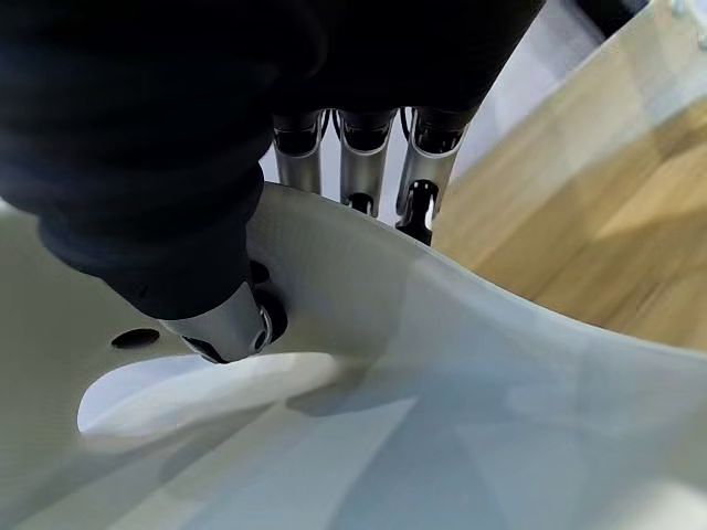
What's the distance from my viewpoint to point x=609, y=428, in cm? around 8.1 centimetres
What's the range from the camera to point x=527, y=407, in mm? around 92 millimetres
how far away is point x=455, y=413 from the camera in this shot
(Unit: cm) around 10.1 centimetres
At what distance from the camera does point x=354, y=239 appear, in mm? around 103 millimetres
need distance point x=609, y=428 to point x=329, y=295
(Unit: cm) around 8.2 centimetres
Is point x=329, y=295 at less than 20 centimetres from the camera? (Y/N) Y
